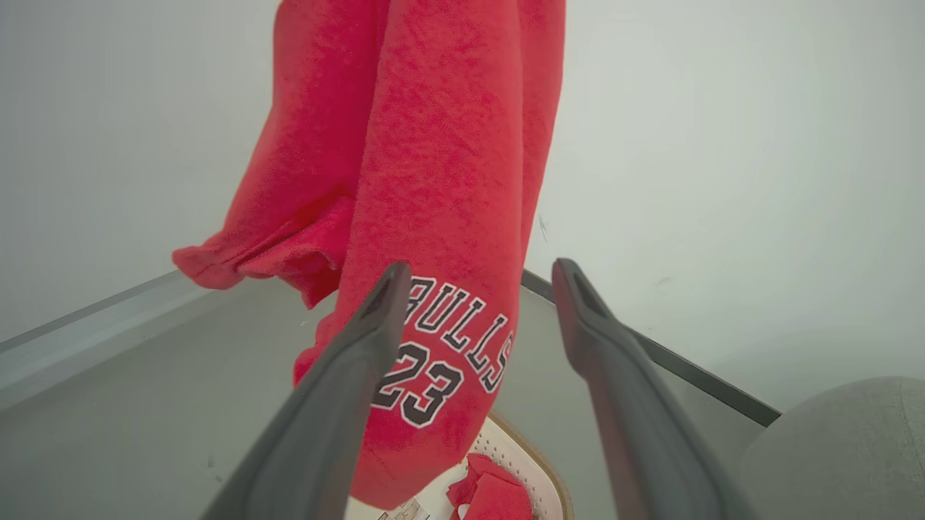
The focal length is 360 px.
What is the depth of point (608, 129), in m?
0.58
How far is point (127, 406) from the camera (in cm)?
59.6
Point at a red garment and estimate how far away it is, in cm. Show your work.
Position in the image: (489, 490)
Opposite edges: (449, 486), (523, 486)
Size in the image = 523 - 449 = 74 px
Physical size ≈ 9.0 cm
Distance = focal length * physical size / size in the image = 360 * 9.0 / 74 = 43.8 cm
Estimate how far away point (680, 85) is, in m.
0.53
